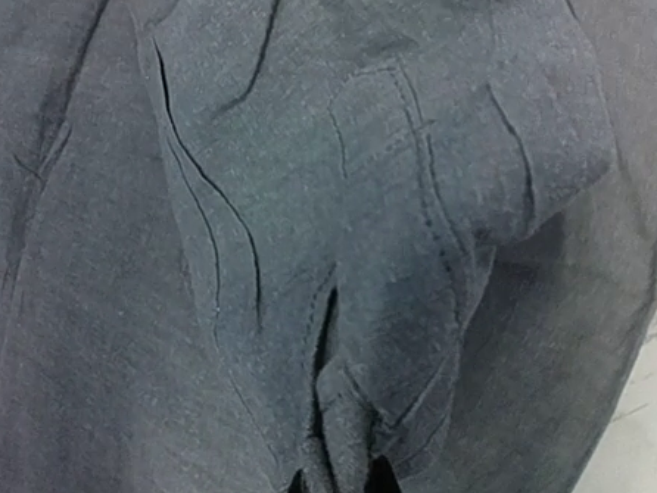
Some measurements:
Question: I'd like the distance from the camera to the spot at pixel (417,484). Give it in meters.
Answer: 0.161m

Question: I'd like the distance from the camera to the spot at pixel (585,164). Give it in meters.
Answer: 0.152m

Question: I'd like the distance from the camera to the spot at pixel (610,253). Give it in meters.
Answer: 0.149m

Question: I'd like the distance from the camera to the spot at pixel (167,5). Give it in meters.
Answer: 0.210m

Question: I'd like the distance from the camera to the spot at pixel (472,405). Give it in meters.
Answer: 0.158m

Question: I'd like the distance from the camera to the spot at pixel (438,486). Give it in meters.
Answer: 0.158m

